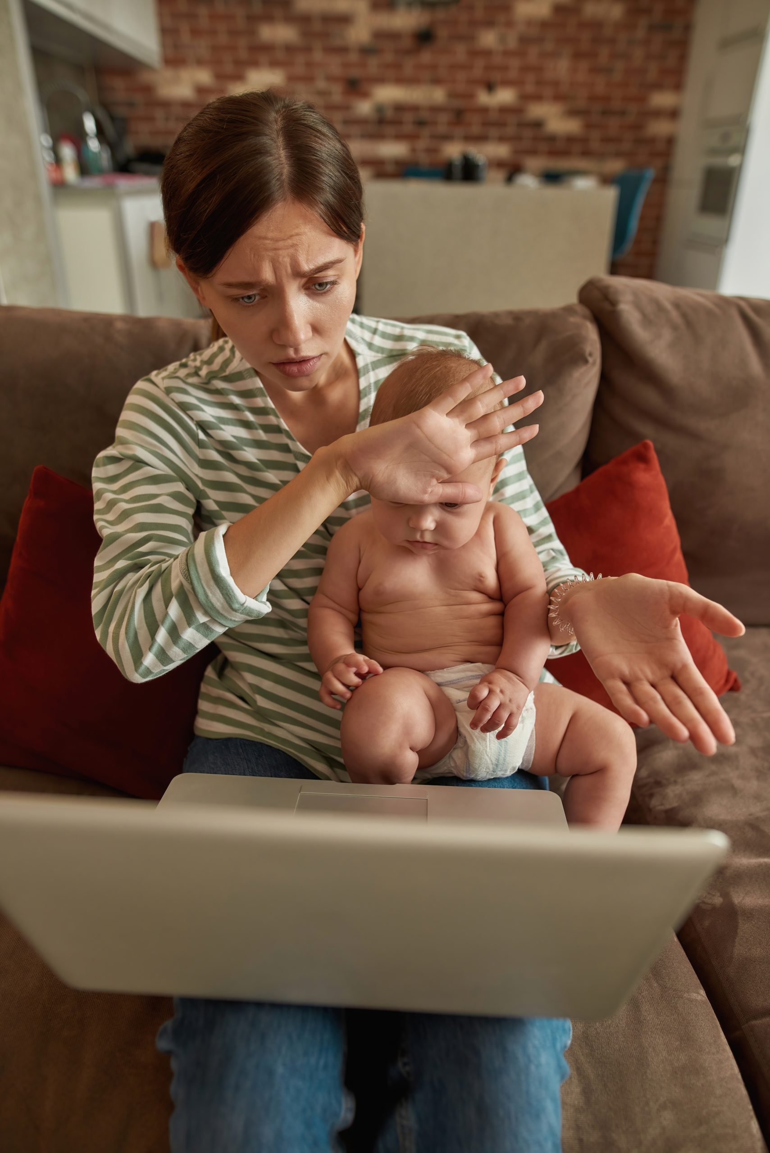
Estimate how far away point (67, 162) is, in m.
3.762
